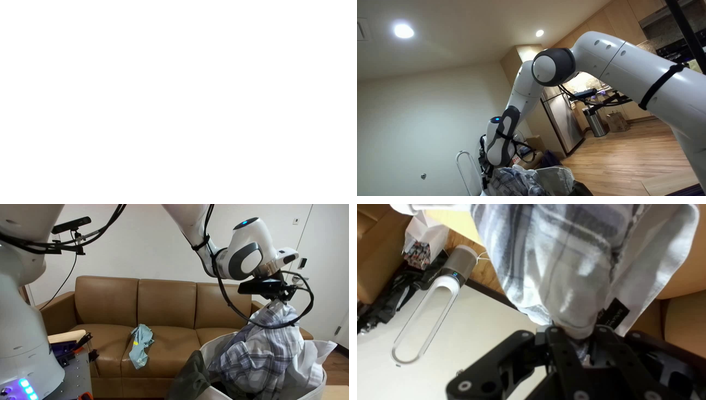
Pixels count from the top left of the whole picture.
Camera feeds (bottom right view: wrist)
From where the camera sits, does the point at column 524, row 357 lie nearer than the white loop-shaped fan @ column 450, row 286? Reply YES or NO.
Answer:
YES.
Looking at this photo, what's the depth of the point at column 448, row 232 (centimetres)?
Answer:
156.6
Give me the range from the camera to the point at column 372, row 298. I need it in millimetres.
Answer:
1477
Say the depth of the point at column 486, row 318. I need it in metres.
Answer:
1.913
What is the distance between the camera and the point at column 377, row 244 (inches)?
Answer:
48.7
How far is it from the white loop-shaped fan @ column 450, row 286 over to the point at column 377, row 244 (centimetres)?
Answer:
49.7
